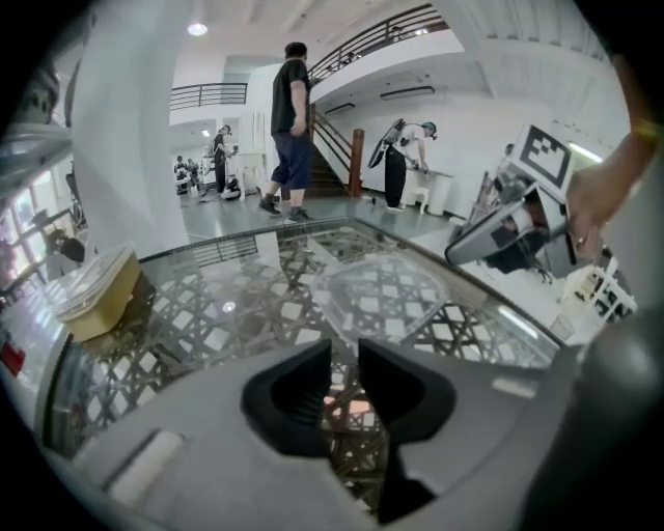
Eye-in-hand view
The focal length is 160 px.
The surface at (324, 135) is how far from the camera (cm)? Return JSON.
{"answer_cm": 316.7}

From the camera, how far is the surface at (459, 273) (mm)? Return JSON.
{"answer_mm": 249}

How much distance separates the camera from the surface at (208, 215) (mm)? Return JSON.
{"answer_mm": 1544}

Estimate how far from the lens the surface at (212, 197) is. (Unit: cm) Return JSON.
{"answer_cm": 244.6}

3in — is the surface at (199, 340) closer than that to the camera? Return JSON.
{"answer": false}

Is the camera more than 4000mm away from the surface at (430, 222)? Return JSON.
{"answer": false}

